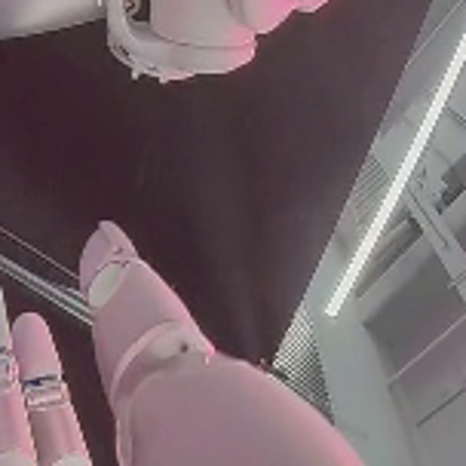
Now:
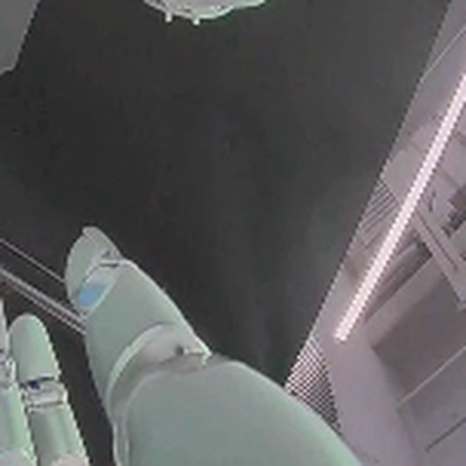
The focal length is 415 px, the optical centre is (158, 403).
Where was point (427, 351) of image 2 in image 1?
[418, 327]
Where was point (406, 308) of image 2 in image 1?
[397, 284]
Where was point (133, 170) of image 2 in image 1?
[119, 148]
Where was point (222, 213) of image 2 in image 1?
[209, 190]
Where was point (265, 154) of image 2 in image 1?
[251, 131]
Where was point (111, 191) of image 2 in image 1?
[98, 170]
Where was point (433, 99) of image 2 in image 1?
[426, 76]
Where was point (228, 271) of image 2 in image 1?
[215, 248]
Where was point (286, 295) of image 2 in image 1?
[274, 272]
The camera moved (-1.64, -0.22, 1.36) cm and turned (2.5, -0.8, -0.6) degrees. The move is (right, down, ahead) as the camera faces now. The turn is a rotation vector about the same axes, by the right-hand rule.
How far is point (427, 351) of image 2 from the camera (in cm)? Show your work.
In image 1: (418, 327)
Lens distortion: too large to triangulate
Depth ≈ 263.3 cm
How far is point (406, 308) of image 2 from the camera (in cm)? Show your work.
In image 1: (397, 284)
Lens distortion: too large to triangulate
Depth ≈ 285.3 cm
